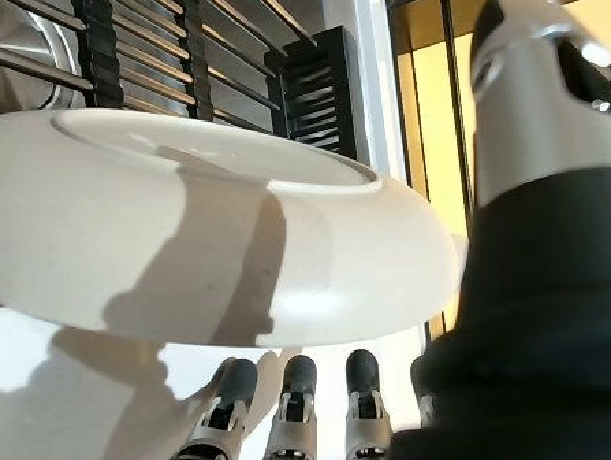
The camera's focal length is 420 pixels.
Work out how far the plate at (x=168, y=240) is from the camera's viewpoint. 9.2 cm.
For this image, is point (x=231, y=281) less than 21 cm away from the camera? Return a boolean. True
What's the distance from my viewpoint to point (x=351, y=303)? 10.4 cm.
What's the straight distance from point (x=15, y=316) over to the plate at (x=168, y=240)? 3.4 cm.
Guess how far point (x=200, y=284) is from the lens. 9.0 cm.
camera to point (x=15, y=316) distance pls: 8.8 cm.
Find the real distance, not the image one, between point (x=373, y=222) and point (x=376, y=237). 0.5 cm.
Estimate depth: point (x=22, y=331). 8.9 cm.
